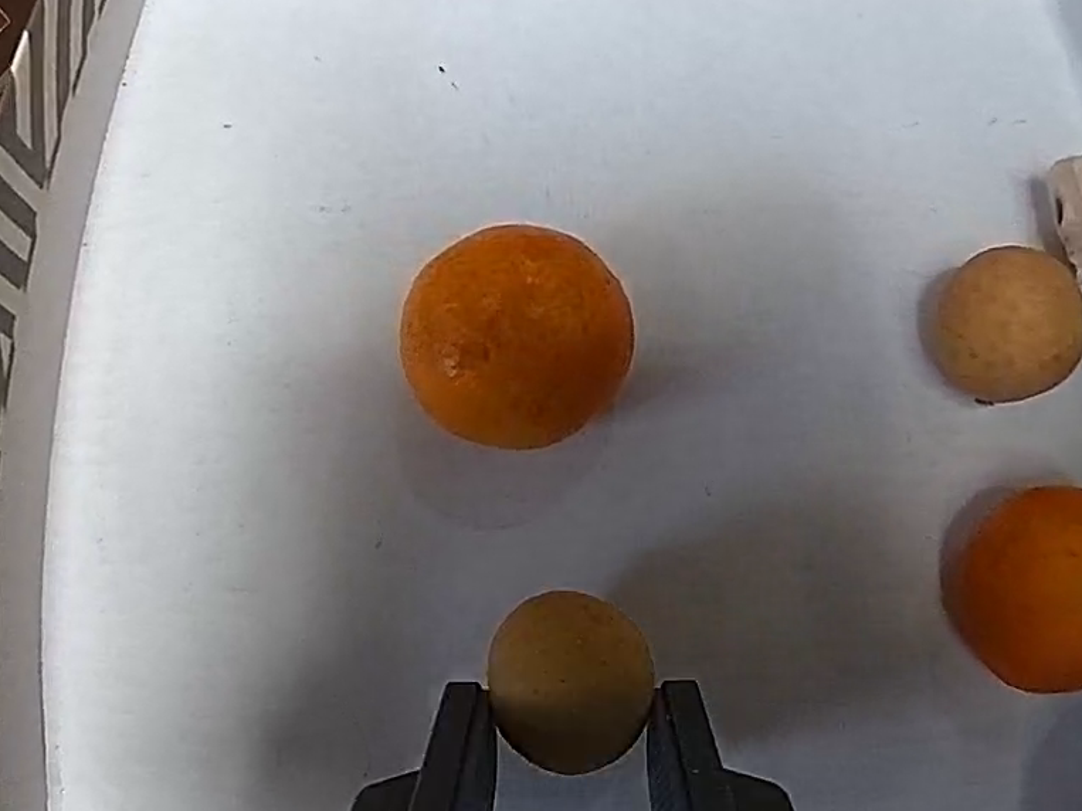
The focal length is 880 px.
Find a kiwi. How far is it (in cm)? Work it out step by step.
Position in the image: (572, 681)
Endpoints: (537, 766), (599, 600)
Apparent span = sqrt((599 - 537)^2 + (766 - 600)^2) = 177 px
Real span: about 2.4 cm
Depth = focal length * real span / apparent span = 880 * 2.4 / 177 = 11.9 cm
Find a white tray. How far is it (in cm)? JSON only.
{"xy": [611, 20], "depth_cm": 16.0}
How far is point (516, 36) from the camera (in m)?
0.159
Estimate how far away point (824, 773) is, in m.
0.128
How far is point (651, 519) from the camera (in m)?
0.137
